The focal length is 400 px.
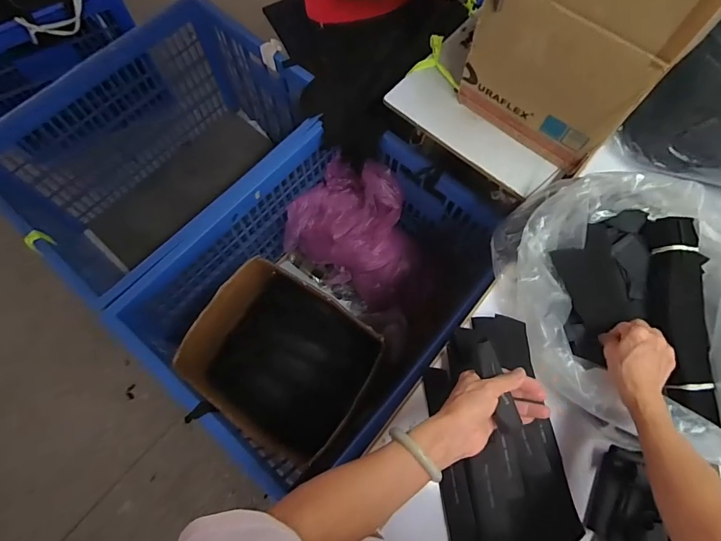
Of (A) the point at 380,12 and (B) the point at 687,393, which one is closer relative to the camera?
(B) the point at 687,393

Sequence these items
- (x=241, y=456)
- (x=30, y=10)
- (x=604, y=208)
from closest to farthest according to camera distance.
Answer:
1. (x=604, y=208)
2. (x=241, y=456)
3. (x=30, y=10)

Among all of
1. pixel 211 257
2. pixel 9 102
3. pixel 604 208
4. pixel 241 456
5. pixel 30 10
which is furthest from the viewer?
pixel 9 102

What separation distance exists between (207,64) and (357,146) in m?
0.700

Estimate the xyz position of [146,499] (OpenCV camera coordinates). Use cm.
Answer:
(-62.9, 67.4, 119.3)

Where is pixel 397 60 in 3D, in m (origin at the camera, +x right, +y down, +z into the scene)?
(0.106, -0.595, 1.146)

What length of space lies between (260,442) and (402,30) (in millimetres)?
1124

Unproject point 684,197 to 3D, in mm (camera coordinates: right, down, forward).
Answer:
(478, -107, 596)

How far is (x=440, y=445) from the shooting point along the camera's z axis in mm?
408

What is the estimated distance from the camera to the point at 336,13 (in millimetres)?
1111

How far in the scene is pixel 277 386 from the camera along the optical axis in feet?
2.987

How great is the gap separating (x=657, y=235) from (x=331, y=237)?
33.18 inches

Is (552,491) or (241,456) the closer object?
(552,491)

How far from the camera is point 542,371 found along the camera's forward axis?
59.0 cm

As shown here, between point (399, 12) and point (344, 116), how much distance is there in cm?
30.5

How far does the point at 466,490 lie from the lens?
0.539 metres

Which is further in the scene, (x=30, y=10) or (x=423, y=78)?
(x=30, y=10)

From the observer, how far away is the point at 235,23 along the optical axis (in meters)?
1.191

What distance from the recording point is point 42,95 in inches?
43.04

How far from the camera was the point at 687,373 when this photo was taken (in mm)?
558

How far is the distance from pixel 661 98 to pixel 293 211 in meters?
0.885

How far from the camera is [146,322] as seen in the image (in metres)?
0.976

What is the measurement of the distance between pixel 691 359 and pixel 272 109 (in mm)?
1370
